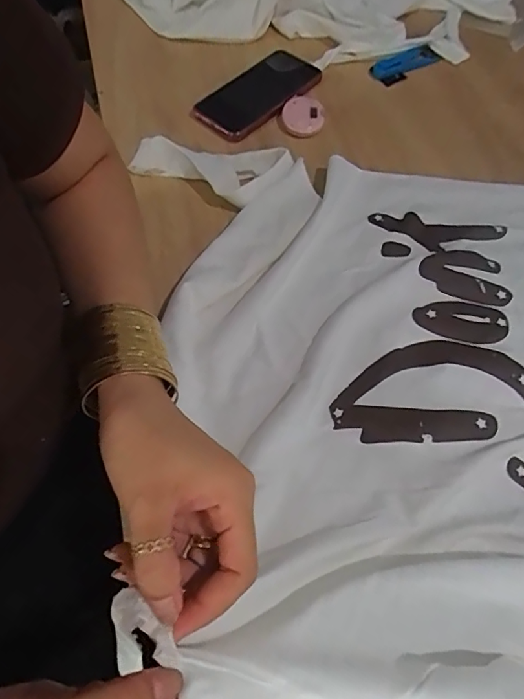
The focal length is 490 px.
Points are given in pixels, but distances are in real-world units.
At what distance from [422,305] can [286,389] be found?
6.19 inches

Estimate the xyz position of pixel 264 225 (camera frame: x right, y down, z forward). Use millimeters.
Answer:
(3, -128, 505)

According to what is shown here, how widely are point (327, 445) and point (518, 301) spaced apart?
0.239 metres

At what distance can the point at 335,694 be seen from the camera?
23.2 centimetres

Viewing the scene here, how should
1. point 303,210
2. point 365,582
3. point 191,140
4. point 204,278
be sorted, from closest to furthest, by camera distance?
point 365,582, point 204,278, point 303,210, point 191,140

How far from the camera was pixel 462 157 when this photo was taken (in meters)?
0.579

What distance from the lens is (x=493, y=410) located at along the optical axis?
418mm

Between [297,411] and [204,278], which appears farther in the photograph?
[204,278]

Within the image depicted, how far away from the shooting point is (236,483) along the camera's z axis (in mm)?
238

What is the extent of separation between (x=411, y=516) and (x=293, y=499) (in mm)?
88

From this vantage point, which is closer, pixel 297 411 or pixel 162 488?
pixel 162 488

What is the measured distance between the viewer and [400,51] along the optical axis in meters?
0.653

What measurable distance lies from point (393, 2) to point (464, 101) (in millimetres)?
180

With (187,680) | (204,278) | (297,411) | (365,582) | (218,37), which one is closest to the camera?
(187,680)

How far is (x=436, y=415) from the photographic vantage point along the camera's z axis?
0.419 m

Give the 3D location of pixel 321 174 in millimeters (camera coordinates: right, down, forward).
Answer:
(69, -201, 563)

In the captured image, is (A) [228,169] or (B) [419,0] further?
(B) [419,0]

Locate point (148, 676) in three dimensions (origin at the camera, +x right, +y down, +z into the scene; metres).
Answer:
(-0.046, 0.133, 0.200)

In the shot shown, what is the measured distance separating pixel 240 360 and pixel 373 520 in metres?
0.175

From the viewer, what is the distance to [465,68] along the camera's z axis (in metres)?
0.646

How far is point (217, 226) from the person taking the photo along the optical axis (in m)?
0.530

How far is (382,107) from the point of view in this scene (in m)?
0.613

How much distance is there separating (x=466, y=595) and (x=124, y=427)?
0.781 ft
